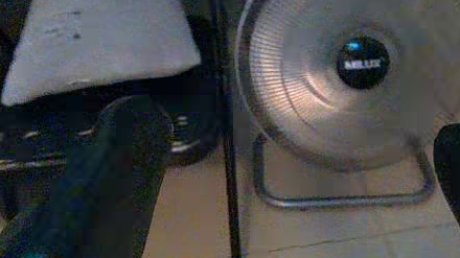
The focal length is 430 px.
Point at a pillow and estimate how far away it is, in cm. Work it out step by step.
Location: (99, 18)
Edge pixels: (21, 33), (181, 3)
Apparent size = √((181 − 21)² + (33 − 3)²) = 163 px
True size ≈ 24.0 cm
Depth = focal length × true size / apparent size = 430 × 24.0 / 163 = 63.3 cm
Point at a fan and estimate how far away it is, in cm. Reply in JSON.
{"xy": [354, 47], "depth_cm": 72.4}
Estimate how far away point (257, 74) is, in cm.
76.3
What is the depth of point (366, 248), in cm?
83.2
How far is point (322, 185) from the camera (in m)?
0.930
